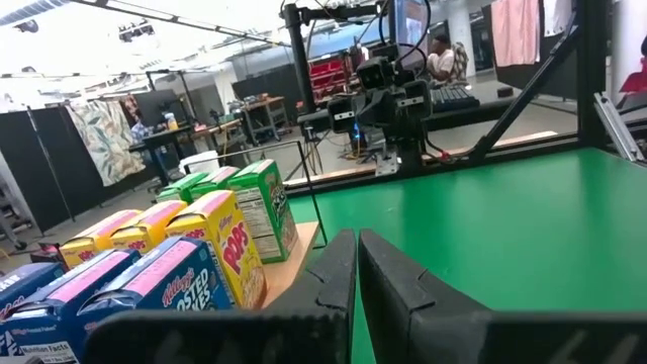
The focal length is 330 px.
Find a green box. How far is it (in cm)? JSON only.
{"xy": [257, 183], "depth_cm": 39.7}
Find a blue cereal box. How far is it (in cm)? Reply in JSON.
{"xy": [45, 330], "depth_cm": 18.2}
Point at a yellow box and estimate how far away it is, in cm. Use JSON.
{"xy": [209, 221], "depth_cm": 28.6}
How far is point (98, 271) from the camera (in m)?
0.22
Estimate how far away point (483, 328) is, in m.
0.04
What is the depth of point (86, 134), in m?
5.10
